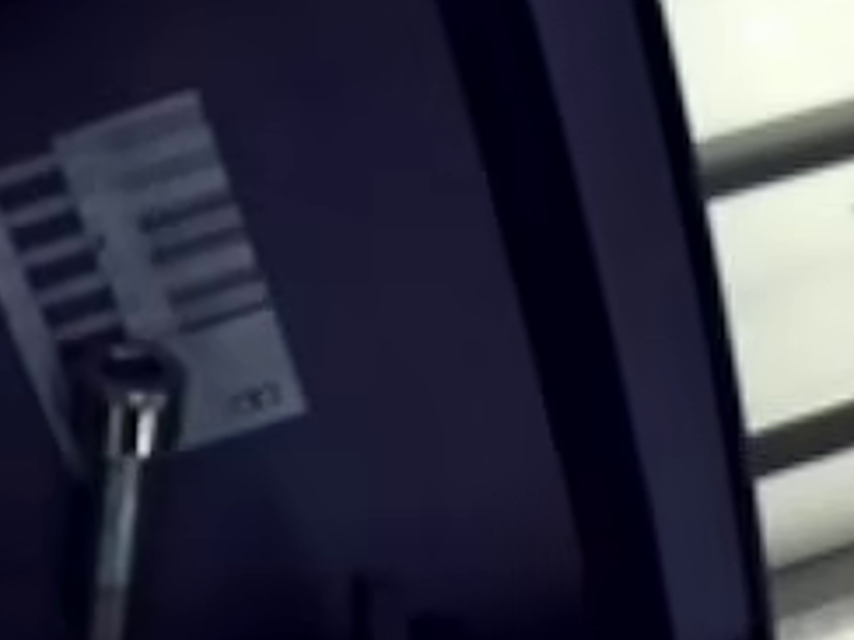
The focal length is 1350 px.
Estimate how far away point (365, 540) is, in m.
0.205
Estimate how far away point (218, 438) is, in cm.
19.6
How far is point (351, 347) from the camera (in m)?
0.190
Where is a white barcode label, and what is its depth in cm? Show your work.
Position in the image: (103, 218)
Edge pixels: (13, 335), (252, 246)
Size in pixels = √((252 - 13)² + (335 - 246)²) = 255 px
Real size ≈ 3.6 cm
Depth = focal length × real size / size in pixels = 1350 × 3.6 / 255 = 19.1 cm
